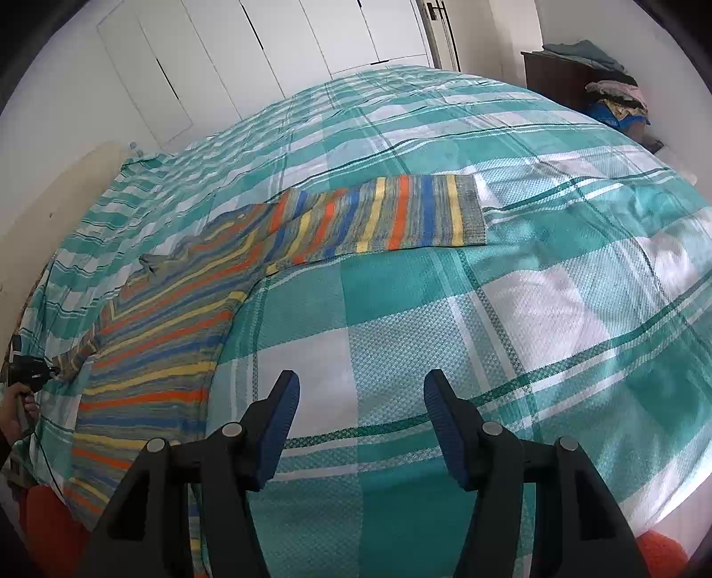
Q1. distance from camera to the bedspread seen at x=490, y=356? Roughly is fine.
A1. About 15 centimeters.

Q2. If I'm looking through this camera, how far away is the spot at x=472, y=261? Roughly is fine.
A2. About 19 centimeters.

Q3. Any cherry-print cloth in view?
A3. No.

